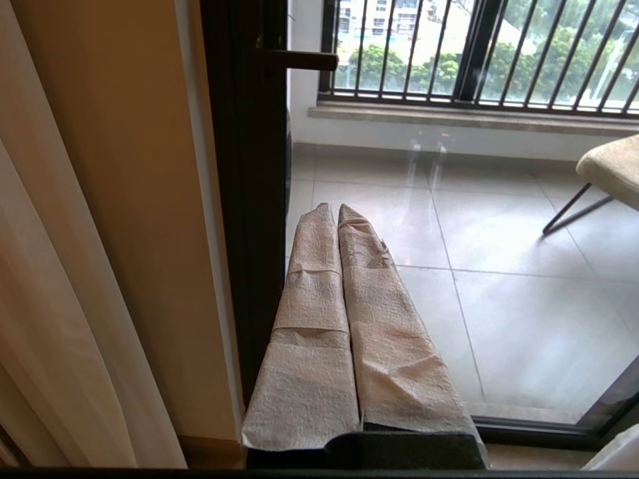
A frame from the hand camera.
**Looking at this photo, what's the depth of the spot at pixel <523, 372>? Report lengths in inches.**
I'd say 54.3 inches.

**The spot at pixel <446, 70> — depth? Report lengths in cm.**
It's 201.2 centimeters away.

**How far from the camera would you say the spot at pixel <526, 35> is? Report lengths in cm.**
189.0 centimeters from the camera.

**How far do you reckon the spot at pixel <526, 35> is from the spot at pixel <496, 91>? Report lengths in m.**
Somewhere around 0.253 meters.

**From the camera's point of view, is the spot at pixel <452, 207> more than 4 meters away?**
No

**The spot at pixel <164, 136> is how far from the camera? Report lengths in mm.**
565 millimeters.

